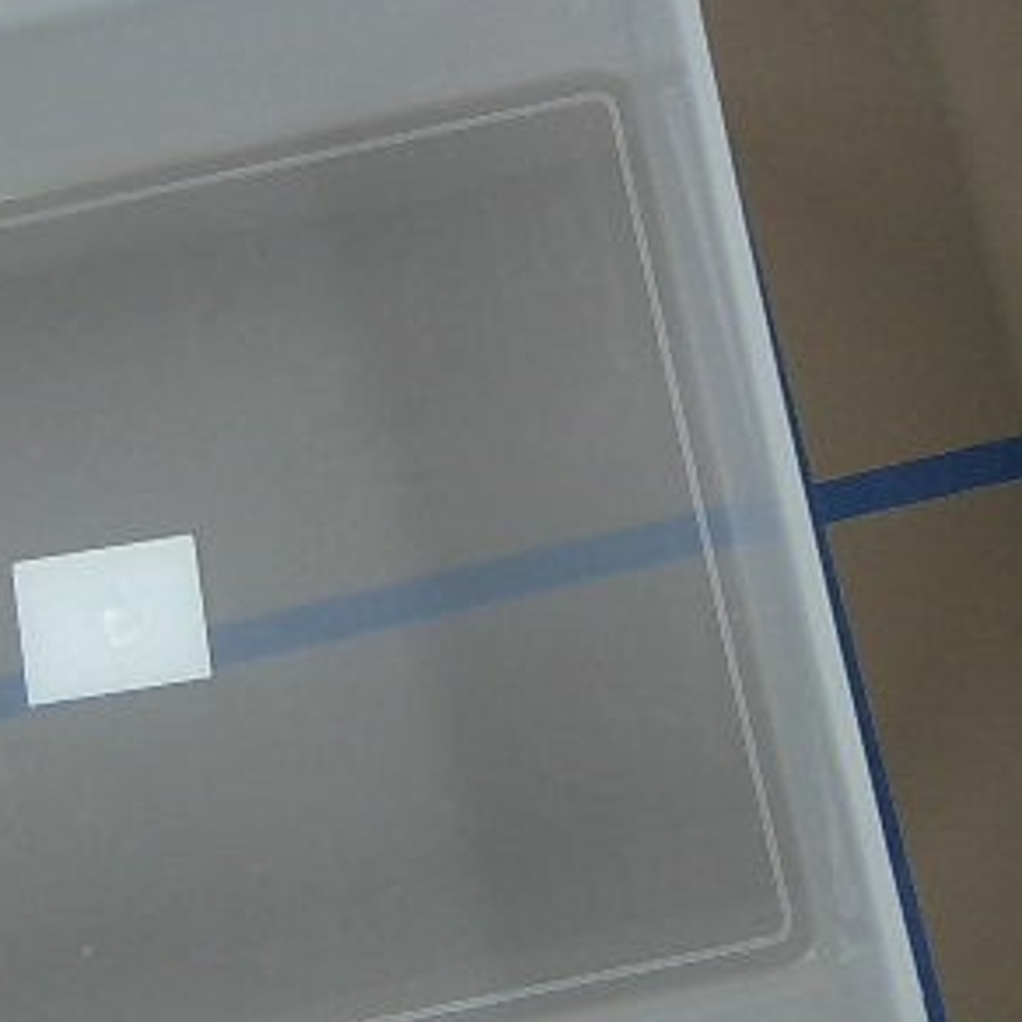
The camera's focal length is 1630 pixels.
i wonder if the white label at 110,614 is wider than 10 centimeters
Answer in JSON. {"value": false}
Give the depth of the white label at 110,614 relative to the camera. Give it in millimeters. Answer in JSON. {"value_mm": 395}
